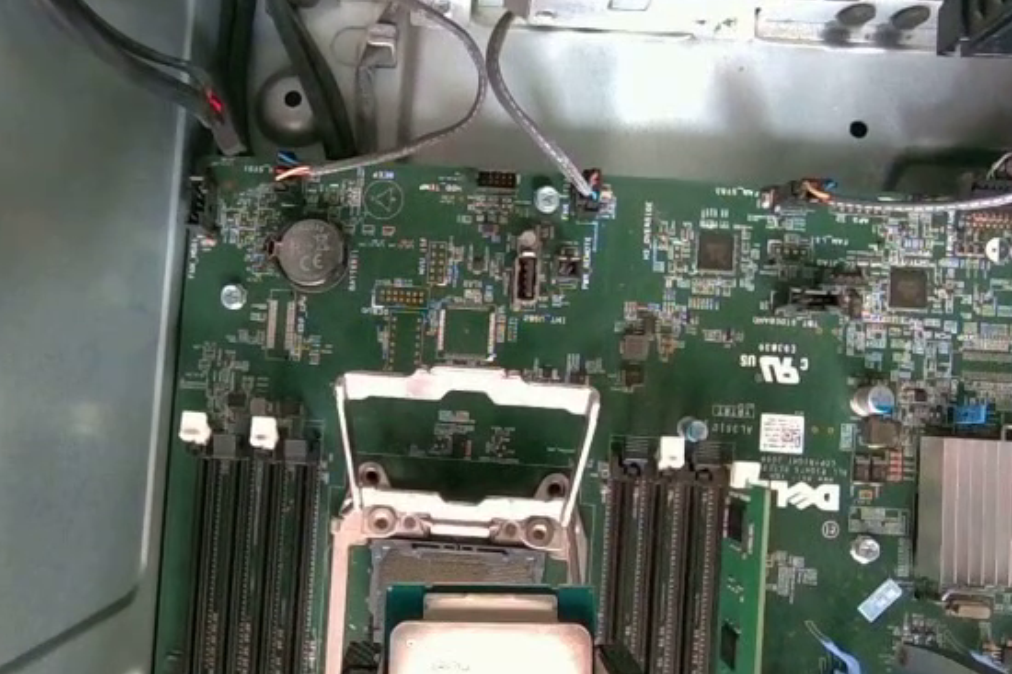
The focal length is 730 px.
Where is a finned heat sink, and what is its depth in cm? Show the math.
Position in the image: (968, 511)
Endpoints: (972, 587), (975, 440)
Span in the image = √((975 − 972)² + (587 − 440)²) = 147 px
Real span ≈ 4.2 cm
Depth = focal length × real span / span in the image = 730 × 4.2 / 147 = 20.9 cm
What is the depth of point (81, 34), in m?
0.151
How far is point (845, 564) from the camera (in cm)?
21.6
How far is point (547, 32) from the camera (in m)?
0.241
